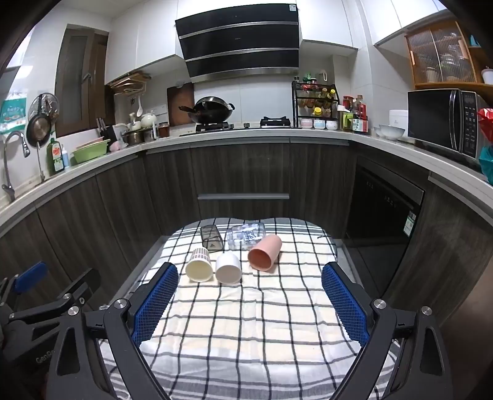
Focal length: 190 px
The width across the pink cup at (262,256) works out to 0.067 meters.
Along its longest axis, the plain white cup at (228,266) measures 0.088 meters.
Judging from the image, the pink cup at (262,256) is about 0.117 meters long.
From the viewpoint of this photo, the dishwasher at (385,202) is 0.665 meters away.
